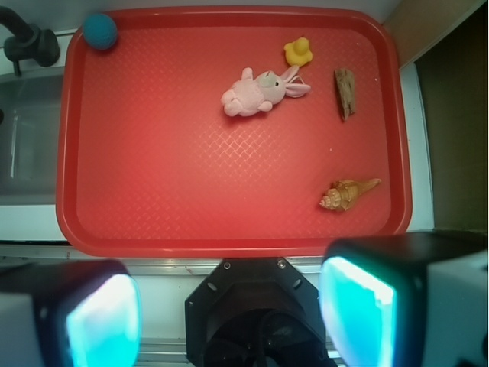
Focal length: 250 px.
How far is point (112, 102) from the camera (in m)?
0.298
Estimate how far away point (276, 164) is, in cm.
29.4
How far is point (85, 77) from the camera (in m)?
0.299
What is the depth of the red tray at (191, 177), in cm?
29.0
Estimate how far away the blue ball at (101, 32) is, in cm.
29.3
